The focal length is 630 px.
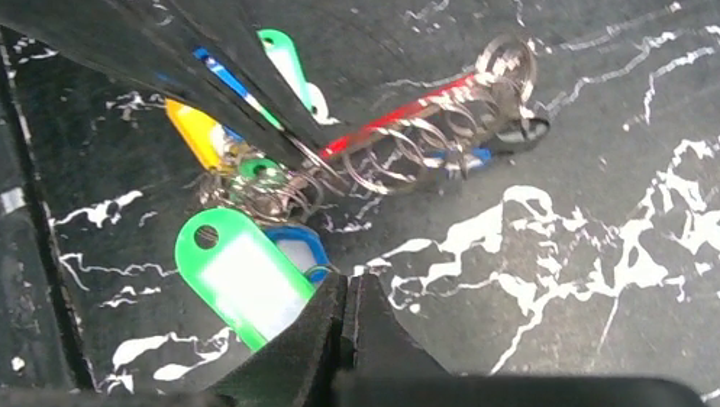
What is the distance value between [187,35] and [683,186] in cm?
21.7

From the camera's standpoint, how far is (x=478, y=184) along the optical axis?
0.271m

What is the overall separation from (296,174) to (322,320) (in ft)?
0.255

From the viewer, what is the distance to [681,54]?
269mm

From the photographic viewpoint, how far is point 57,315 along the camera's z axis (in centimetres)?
28.7

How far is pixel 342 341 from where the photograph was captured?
10.2 cm

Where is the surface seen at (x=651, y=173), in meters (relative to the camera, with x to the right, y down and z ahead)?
(0.125, -0.013, 0.264)

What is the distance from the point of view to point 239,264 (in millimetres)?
155

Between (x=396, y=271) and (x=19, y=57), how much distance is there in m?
0.204

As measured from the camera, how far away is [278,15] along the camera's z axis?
0.950ft

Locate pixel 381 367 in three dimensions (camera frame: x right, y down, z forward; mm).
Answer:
(3, 23, 87)

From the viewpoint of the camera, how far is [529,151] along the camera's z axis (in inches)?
10.65

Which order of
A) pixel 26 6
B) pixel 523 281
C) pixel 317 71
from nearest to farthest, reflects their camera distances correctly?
pixel 26 6 < pixel 523 281 < pixel 317 71

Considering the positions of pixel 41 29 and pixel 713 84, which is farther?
pixel 713 84

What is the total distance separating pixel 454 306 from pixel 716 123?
13.7 cm

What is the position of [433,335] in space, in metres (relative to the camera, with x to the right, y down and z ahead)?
(0.032, 0.056, 0.266)

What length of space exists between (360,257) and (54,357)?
145 mm

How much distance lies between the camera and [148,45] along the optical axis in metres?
0.131

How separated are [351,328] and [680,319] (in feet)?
0.670

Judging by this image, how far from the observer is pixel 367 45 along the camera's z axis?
284mm

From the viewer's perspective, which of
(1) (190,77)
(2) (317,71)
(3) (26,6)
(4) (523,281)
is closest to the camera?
(3) (26,6)

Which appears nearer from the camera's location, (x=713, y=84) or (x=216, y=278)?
(x=216, y=278)
